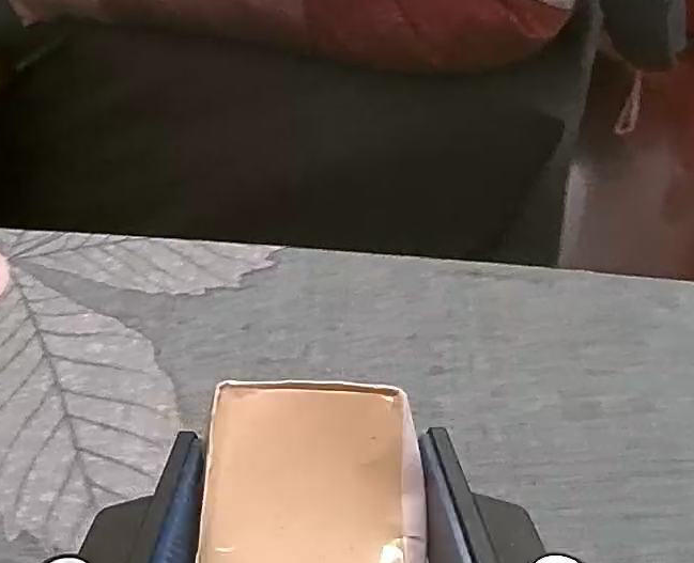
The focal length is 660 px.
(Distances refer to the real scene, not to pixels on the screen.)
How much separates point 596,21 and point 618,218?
930mm

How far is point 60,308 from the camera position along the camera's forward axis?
0.29 meters

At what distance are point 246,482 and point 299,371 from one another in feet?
0.57

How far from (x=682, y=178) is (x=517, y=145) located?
1.25 metres

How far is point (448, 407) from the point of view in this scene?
27.4 centimetres

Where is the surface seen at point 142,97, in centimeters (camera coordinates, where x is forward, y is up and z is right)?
(59.0, 17.7, -19.4)

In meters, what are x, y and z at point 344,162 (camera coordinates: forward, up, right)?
(0.549, 0.100, -0.001)

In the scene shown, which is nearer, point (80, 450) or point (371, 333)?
point (80, 450)

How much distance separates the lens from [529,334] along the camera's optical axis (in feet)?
1.02

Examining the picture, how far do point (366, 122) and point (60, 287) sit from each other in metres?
0.30

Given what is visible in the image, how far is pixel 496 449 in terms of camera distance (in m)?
0.26

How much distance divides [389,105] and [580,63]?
0.17m

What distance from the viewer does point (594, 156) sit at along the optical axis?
1505mm

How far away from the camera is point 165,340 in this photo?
285 millimetres

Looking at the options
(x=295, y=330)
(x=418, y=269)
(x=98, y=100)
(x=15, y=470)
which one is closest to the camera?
(x=15, y=470)

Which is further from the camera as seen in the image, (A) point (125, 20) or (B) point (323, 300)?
(A) point (125, 20)

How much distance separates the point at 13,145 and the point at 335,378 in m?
0.59

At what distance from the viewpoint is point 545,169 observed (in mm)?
509

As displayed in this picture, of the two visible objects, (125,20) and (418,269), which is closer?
(418,269)

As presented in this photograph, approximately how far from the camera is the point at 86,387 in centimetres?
26.1

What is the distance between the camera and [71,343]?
0.907 ft

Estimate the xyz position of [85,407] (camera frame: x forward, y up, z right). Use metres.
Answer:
(0.253, -0.053, -0.108)

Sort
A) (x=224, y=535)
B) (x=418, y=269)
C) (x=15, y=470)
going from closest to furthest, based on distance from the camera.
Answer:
(x=224, y=535), (x=15, y=470), (x=418, y=269)
